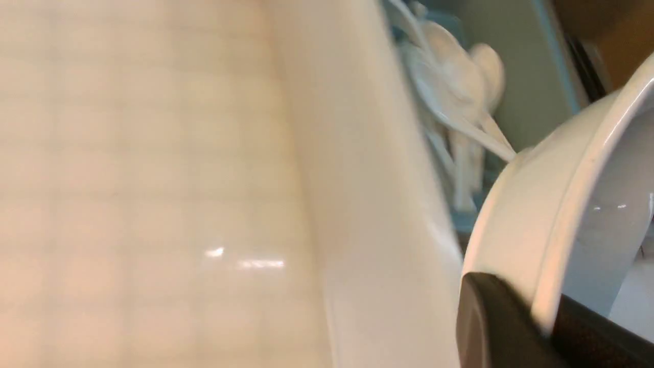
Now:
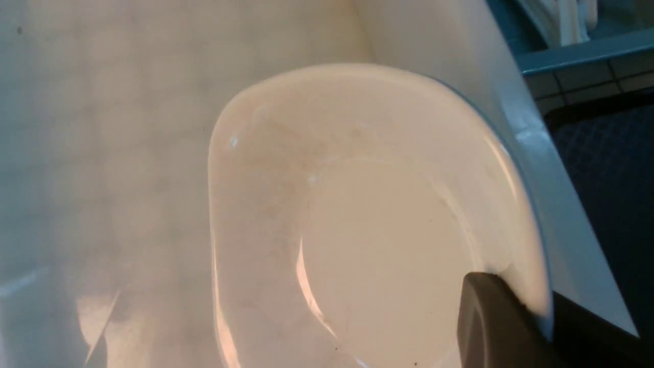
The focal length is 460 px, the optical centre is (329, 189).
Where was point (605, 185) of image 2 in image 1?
hidden
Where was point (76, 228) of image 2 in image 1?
out of view
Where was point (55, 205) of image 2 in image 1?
out of view
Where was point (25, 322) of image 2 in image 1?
out of view
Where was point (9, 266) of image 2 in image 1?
out of view
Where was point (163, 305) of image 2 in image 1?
out of view
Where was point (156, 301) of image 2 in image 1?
out of view
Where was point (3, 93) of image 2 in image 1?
out of view
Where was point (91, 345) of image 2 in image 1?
out of view
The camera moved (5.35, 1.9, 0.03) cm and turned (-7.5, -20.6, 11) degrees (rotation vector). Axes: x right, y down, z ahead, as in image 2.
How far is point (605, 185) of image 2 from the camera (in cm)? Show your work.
Match in image 1: hidden, so can't triangulate
Depth by eye ≈ 35.9 cm
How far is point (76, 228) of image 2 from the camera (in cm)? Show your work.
Match in image 1: out of view, so can't triangulate
Depth by eye ≈ 36.7 cm
